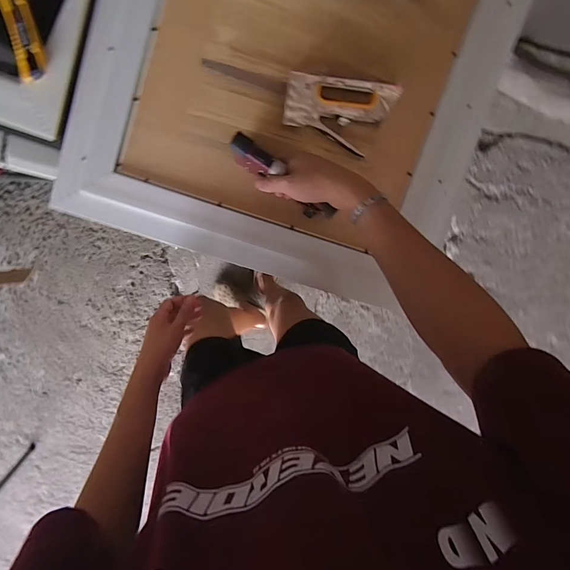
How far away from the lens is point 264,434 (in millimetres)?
457

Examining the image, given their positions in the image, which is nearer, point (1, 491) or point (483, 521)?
point (483, 521)

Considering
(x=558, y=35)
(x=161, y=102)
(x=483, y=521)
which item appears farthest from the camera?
(x=558, y=35)

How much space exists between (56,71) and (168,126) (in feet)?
0.56

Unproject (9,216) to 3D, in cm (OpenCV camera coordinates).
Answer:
(-100.7, -25.1, 117.7)

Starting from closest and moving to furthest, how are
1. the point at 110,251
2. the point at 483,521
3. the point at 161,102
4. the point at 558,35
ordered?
the point at 483,521 → the point at 161,102 → the point at 110,251 → the point at 558,35

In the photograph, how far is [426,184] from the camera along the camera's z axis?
58.1 centimetres

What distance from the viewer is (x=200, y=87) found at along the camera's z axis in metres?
0.50

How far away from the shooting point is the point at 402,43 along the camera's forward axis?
1.722 feet

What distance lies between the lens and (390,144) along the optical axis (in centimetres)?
56.1

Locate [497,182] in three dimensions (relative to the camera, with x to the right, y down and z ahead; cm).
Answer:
(82.8, -40.8, 139.1)

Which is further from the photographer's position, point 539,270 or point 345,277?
point 539,270

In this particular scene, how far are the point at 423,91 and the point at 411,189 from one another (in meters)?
0.15

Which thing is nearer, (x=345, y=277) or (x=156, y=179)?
(x=156, y=179)

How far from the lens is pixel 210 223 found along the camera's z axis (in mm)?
556

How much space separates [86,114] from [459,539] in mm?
633

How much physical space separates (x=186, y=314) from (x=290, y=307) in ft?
1.11

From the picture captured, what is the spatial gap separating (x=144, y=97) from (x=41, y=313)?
111.4cm

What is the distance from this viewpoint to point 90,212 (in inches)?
20.53

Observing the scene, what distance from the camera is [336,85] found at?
510mm

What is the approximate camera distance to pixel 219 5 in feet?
1.59

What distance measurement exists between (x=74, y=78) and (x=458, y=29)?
592 millimetres

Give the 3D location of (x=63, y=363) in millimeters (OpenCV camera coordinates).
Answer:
(-871, 302, 1328)
